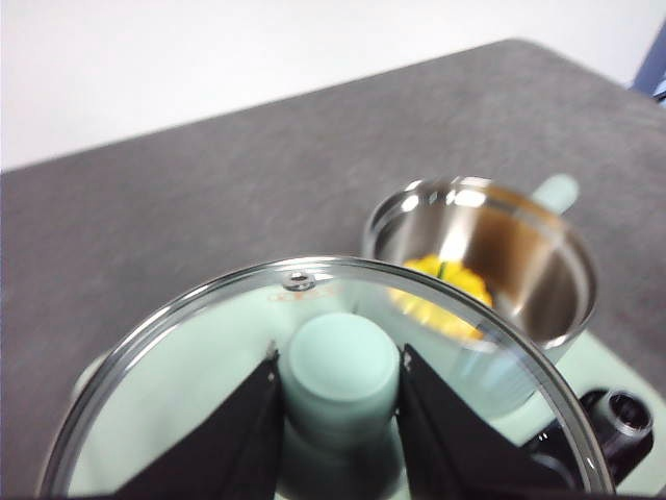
Give the depth of the point at (x=159, y=94) relative to the camera. Roughly is fine.
Answer: 0.62 m
Where along the depth axis is the point at (x=613, y=313), counting from the camera? Roughly is fine.
Answer: 0.48 m
For this photo, is the point at (x=213, y=415) or the point at (x=567, y=191) closer to the camera?
Answer: The point at (x=213, y=415)
Which object lies further away from the lens, the point at (x=188, y=148) or the point at (x=174, y=348)?
Answer: The point at (x=188, y=148)
what is distance of the point at (x=362, y=35) to the camera
Roughly is fine.
Answer: 0.74 m
The point at (x=567, y=191) and the point at (x=188, y=148): distance? Roughly is fine.
Answer: 0.46 m
